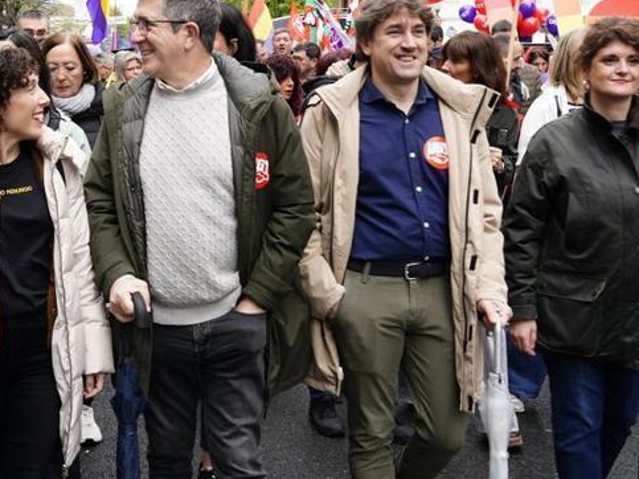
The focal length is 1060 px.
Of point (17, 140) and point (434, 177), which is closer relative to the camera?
point (17, 140)

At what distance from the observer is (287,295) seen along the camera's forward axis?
358 centimetres

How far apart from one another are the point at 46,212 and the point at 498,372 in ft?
5.22

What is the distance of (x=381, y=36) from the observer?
12.2 feet

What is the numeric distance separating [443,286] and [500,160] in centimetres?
241

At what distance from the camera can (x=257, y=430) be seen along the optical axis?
3465mm

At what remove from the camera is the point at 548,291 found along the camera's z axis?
3.93 meters

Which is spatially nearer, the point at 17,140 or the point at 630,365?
the point at 17,140

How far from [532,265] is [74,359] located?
1.68 m

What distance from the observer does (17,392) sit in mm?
3169

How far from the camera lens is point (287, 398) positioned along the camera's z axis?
6.05 m

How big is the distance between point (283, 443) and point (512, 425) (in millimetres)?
1087

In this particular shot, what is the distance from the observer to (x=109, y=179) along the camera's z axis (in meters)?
3.47

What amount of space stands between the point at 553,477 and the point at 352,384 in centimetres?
167

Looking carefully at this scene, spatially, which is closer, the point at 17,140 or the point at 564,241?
the point at 17,140

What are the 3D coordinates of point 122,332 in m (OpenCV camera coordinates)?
(-0.62, 0.30, 3.31)

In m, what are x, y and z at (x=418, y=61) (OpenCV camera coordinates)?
(0.33, -0.61, 3.72)

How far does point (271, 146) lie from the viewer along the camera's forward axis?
3418 mm

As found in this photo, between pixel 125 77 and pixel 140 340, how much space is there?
520cm

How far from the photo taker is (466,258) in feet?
12.2

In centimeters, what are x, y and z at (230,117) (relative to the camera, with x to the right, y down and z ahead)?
(-28, -39, 336)
